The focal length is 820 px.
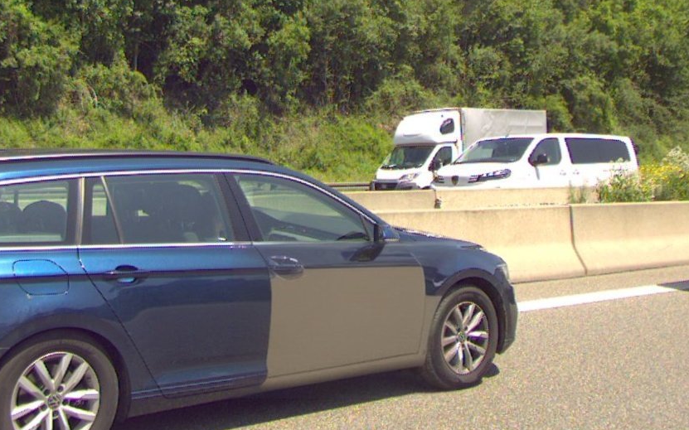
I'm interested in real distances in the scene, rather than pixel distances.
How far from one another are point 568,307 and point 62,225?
5699 mm

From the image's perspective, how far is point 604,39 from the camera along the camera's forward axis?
203ft

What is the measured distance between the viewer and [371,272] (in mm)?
4875

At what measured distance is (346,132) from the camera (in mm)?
45508

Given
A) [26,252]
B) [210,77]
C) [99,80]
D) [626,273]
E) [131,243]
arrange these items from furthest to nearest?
[210,77], [99,80], [626,273], [131,243], [26,252]

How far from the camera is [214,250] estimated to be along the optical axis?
4.11 meters

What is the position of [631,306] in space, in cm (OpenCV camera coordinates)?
(262, 81, 851)

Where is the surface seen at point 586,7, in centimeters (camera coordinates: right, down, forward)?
(1778, -1514, 6525)

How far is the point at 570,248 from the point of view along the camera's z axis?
1079 cm

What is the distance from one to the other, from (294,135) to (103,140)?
1183 centimetres

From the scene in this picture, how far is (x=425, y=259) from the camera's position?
5167 millimetres

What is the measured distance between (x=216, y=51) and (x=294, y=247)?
37536mm

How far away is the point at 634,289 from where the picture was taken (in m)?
9.48

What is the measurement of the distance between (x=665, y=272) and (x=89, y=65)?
32.9m

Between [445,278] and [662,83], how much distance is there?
6921cm

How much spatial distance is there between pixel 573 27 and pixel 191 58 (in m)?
29.6

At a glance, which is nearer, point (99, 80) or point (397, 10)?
point (99, 80)

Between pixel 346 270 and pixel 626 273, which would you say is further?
pixel 626 273

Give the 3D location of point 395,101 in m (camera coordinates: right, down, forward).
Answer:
(3.06, -6.95, 53.24)

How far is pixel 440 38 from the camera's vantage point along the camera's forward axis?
57533mm

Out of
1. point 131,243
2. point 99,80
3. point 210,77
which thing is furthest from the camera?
point 210,77

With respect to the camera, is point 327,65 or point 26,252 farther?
point 327,65

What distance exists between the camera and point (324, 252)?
465 cm
